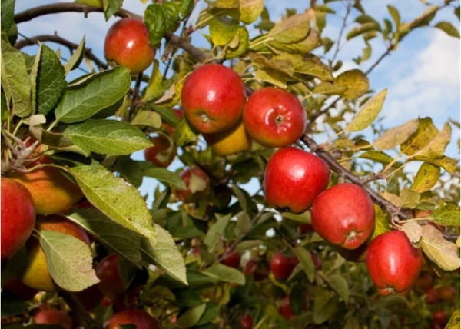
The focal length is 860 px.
- Give your best guess for how wide the shaded leaf at (67,260) is. In m, please.
- ~0.044m
- Quick question, how long is the green leaf at (107,137) (m)?
- ~0.078m
- is the red apple at (213,98) thinner than 0.04m across
(Y/N)
- N
- Could you tell me how long the apple cluster at (296,174) is in the real world (m)?
- ~0.329m
